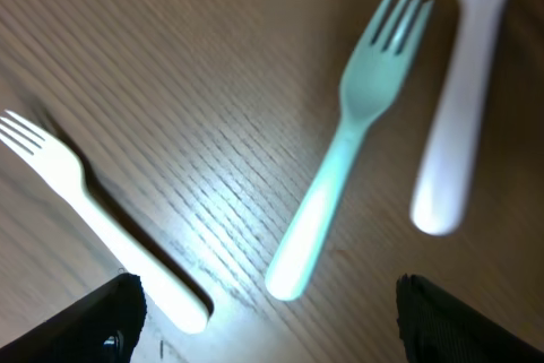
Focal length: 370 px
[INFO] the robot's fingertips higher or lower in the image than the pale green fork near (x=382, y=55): Lower.
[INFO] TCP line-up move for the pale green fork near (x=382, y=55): 5.3 centimetres right / 4.4 centimetres up.
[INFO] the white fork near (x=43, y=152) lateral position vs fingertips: 12.8 centimetres left.
